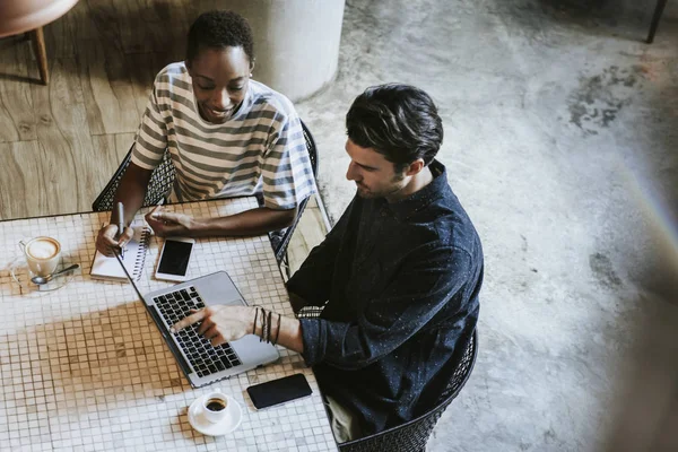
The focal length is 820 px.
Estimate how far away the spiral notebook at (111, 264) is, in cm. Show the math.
Opposite edges: (91, 276), (149, 228)
Real size parallel to the image plane: about 18.6 cm
Size in the image = sqrt((149 - 91)^2 + (276 - 228)^2) = 75 px
Depth = focal length * real size / size in the image = 820 * 18.6 / 75 = 203.4 cm
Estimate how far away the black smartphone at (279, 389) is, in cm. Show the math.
Opposite edges: (250, 399), (308, 382)
Real size parallel to the image plane: about 13.2 cm
Size in the image = sqrt((308 - 250)^2 + (399 - 382)^2) = 60 px
Depth = focal length * real size / size in the image = 820 * 13.2 / 60 = 180.4 cm
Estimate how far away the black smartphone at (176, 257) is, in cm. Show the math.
Opposite edges: (178, 238), (169, 281)
Real size parallel to the image plane: about 11.0 cm
Size in the image = sqrt((178 - 169)^2 + (281 - 238)^2) = 44 px
Depth = focal length * real size / size in the image = 820 * 11.0 / 44 = 205.0 cm
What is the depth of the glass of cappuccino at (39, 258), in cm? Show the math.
Opposite edges: (42, 236), (42, 276)
Real size parallel to the image plane: about 9.7 cm
Size in the image = 276 - 236 = 40 px
Depth = focal length * real size / size in the image = 820 * 9.7 / 40 = 198.8 cm
